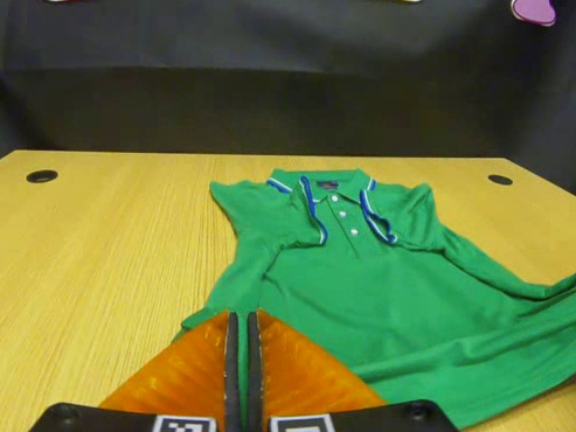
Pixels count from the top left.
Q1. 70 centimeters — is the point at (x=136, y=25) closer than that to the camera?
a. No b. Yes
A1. b

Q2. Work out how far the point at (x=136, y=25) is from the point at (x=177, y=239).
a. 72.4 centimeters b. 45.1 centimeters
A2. b

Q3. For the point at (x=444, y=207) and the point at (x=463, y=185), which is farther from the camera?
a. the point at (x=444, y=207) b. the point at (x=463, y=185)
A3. b

